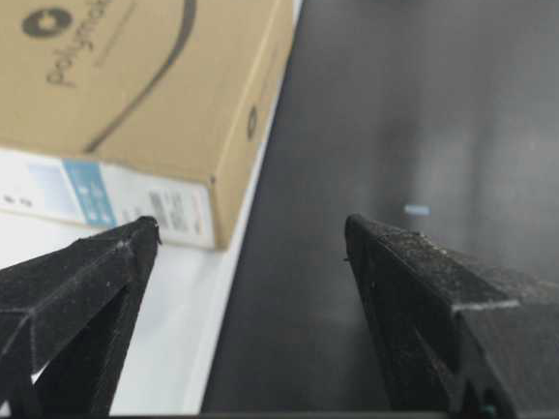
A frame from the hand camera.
Operator: distance camera the point at (226, 2)
I need it in cm.
Robot: 42.9cm
Operator: What distance is the point at (486, 221) from the camera at (cm)?
Robot: 42.7cm
Operator: Which is closer to the camera if you compare the point at (507, 142) and the point at (5, 145)?
Robot: The point at (5, 145)
Operator: the point at (390, 156) vs the point at (191, 344), which is further away
Robot: The point at (390, 156)
Operator: What distance is there between the point at (226, 2) and the point at (390, 156) (cm)?
Robot: 16.2cm
Operator: From the viewpoint of this shot, is the point at (496, 185) under 20cm away? Write 1 for yes and 0 for no.
Robot: 0
Operator: dist the point at (191, 344) to the point at (486, 221) (cm)?
Robot: 21.8cm
